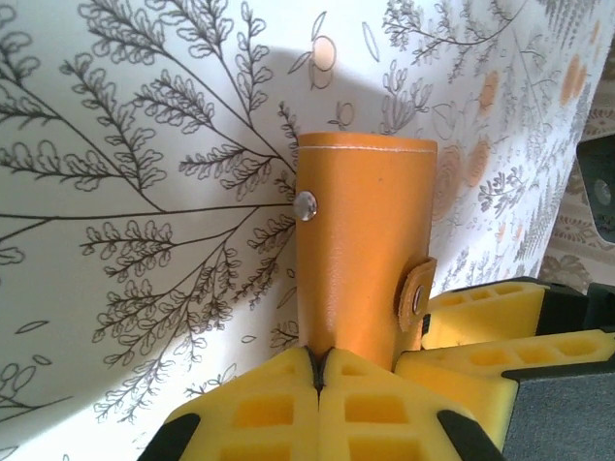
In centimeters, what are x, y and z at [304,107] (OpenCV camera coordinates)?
(-0.1, -3.4, 10.4)

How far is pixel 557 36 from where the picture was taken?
0.817ft

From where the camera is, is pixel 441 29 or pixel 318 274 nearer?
pixel 318 274

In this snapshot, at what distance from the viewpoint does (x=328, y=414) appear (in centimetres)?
6.2

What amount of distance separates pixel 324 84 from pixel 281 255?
5.1cm

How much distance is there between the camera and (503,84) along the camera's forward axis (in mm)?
206

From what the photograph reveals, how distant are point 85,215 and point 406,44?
4.49 inches

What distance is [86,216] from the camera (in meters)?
0.072

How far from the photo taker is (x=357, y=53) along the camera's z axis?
0.113 metres

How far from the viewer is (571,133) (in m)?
0.379

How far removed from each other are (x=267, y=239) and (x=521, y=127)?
0.729 feet

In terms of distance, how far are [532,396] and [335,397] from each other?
60 mm

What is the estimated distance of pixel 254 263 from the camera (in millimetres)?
108

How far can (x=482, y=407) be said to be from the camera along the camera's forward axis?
9.9 cm

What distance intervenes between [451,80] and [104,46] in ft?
0.459

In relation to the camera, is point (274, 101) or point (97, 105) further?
point (274, 101)

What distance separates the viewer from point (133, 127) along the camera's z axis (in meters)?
0.073

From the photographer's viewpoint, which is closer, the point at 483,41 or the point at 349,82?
the point at 349,82

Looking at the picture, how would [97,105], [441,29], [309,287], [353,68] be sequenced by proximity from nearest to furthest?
[97,105], [309,287], [353,68], [441,29]

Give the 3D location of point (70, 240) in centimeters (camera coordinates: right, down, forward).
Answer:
(-4.5, 0.2, 7.1)

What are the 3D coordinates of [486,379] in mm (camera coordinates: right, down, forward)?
(47, 39, 98)

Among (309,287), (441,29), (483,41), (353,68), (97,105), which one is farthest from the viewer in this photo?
(483,41)

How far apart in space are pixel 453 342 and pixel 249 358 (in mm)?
88
